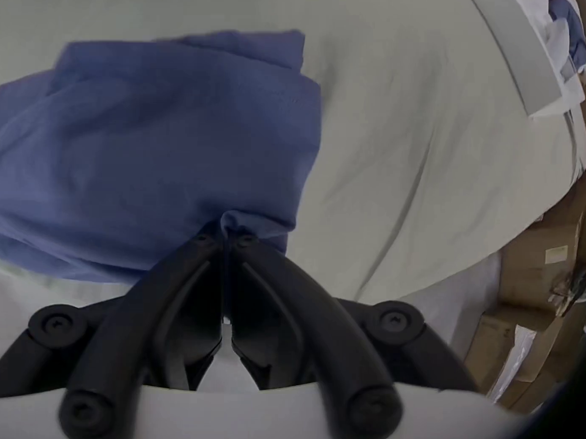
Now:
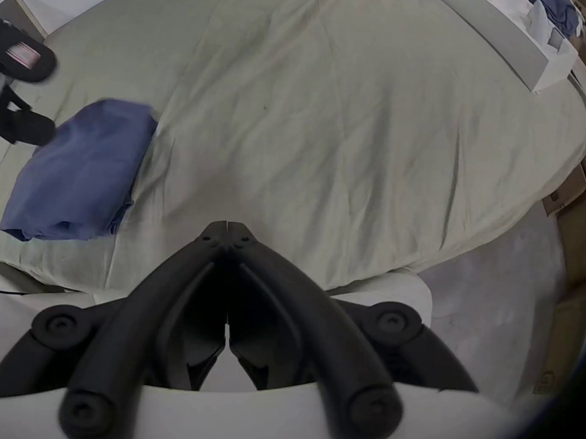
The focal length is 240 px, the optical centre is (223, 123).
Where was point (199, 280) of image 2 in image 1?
on the gripper
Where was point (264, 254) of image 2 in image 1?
on the gripper
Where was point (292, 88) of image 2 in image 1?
[198, 28]
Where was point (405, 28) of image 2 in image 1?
out of view
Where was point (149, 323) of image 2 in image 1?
on the gripper
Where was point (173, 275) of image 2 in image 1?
on the gripper
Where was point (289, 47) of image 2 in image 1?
out of view
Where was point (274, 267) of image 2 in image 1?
on the gripper
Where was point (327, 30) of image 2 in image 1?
out of view
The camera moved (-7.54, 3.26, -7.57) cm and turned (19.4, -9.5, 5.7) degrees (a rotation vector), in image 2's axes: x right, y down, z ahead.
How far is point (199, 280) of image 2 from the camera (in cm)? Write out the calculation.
Same point in image 1: it moves with the camera, so can't triangulate
Depth ~ 6.8 cm
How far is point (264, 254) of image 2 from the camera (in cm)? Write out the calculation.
Same point in image 1: it moves with the camera, so can't triangulate
Depth ~ 7.7 cm
